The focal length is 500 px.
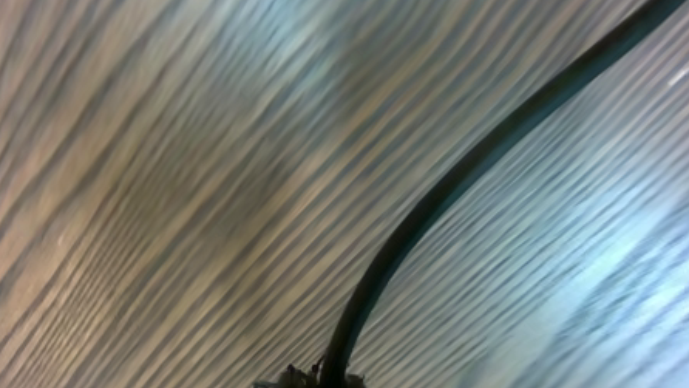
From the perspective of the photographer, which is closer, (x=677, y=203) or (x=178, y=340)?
(x=677, y=203)

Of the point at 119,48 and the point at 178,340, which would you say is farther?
the point at 178,340

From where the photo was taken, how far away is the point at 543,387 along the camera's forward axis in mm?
146

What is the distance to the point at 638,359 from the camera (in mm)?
141

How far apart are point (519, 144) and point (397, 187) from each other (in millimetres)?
32

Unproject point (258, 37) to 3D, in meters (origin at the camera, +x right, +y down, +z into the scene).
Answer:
(-0.020, -0.037, 0.120)

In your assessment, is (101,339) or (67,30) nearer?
(67,30)

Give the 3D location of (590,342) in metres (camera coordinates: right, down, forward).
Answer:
(0.070, 0.042, 0.140)

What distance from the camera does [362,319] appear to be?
143 millimetres

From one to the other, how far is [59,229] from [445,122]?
111 millimetres

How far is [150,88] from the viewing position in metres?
0.126

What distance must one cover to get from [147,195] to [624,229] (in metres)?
0.126

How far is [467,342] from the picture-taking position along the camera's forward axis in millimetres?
143

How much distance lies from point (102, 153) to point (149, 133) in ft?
0.048

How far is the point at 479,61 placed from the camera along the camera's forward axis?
11.8 cm

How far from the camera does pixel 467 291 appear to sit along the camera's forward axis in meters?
0.138

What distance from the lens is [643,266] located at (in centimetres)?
13.2

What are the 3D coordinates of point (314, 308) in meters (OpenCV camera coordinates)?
(-0.009, 0.033, 0.143)

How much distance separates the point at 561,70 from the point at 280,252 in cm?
8.4

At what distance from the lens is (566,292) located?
13.6 cm

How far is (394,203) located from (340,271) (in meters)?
0.025
